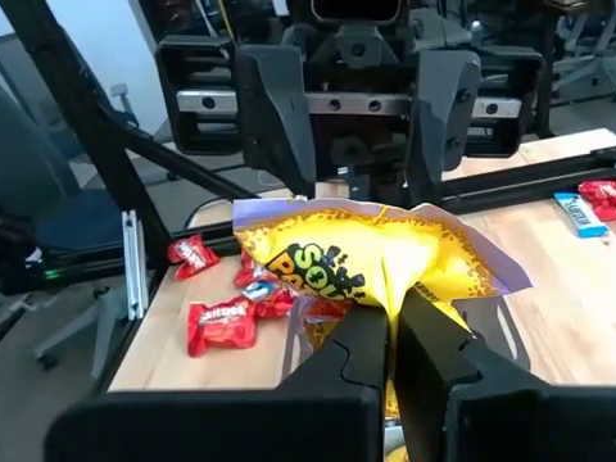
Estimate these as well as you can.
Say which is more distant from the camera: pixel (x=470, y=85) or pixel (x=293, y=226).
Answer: pixel (x=470, y=85)
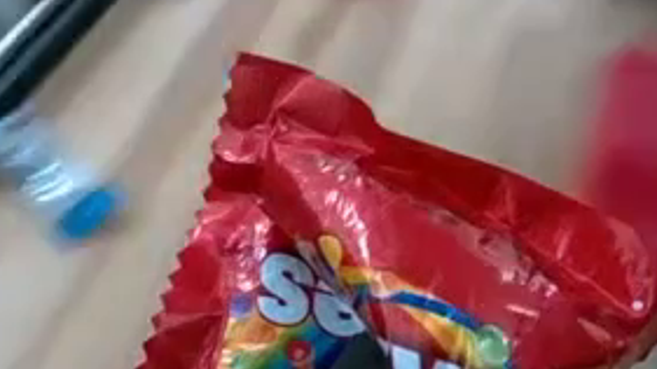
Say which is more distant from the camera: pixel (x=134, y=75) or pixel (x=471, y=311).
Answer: pixel (x=134, y=75)
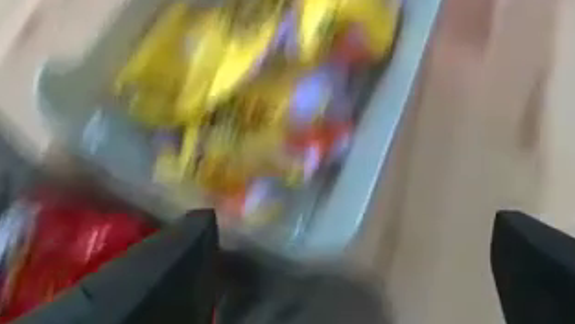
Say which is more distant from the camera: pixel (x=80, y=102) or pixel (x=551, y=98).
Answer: pixel (x=551, y=98)
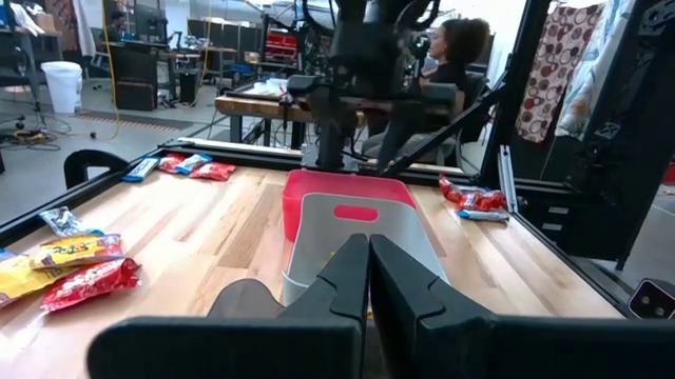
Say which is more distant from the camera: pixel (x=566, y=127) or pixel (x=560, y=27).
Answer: pixel (x=560, y=27)
